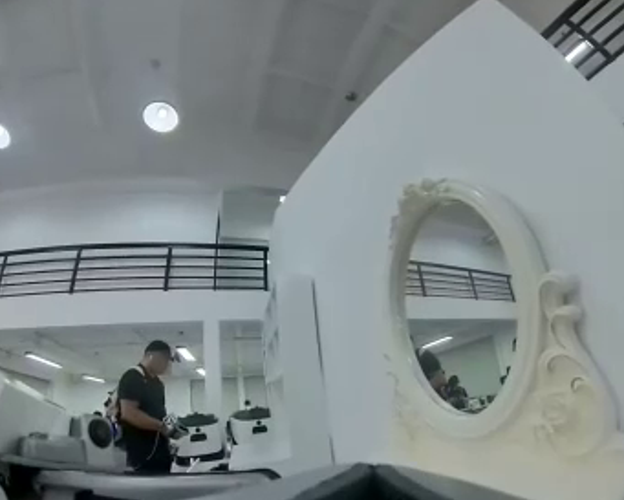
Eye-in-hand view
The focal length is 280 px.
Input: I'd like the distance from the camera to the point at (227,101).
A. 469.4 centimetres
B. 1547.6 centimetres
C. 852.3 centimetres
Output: A
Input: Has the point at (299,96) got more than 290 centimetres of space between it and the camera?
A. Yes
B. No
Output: A
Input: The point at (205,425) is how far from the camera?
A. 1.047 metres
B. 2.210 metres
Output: B
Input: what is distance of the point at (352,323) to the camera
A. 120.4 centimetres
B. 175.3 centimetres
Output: A
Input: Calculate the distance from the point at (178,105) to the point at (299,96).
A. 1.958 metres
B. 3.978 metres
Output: A
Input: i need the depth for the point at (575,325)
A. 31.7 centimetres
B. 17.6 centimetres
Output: A
